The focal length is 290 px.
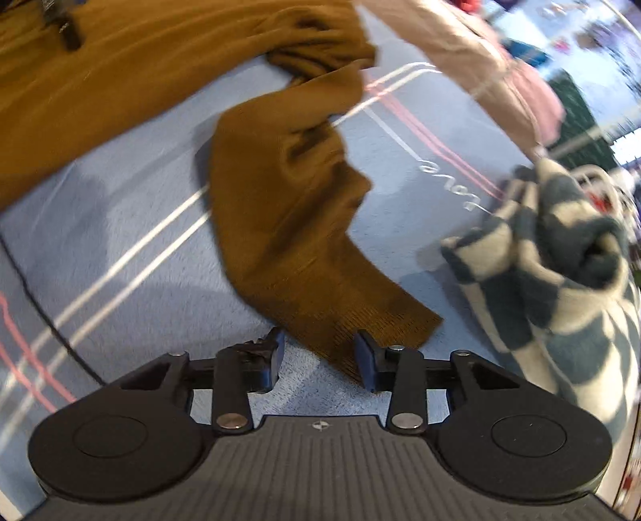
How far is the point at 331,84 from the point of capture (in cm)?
19.6

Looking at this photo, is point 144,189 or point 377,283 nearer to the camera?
point 144,189

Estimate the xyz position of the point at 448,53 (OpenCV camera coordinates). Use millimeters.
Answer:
(409, -667, 745)

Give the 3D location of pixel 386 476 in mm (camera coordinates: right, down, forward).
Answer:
(11, 37, 40)

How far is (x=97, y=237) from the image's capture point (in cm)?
12.0

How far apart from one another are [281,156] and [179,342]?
0.11 meters

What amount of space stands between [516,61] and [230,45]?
1.18 m

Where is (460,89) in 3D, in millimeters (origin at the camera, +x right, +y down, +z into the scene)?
(200, -247, 354)

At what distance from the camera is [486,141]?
30.8cm

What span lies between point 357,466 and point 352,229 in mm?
158

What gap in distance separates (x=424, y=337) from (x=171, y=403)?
140mm

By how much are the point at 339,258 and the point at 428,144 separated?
0.17 m

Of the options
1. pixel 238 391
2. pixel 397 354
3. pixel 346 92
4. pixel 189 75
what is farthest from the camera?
pixel 346 92

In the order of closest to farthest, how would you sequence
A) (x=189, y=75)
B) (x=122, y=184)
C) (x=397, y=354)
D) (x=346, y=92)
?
(x=397, y=354) → (x=122, y=184) → (x=189, y=75) → (x=346, y=92)

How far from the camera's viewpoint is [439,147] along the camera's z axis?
26.3 centimetres

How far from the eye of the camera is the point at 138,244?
0.13m

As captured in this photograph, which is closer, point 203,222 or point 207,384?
point 207,384

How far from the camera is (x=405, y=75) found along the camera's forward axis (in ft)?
0.93

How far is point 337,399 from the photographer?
0.15 m

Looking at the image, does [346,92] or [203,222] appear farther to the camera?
[346,92]

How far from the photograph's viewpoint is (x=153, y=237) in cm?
13.4

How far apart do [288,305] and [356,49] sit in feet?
0.77

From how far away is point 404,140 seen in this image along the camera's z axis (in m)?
0.24
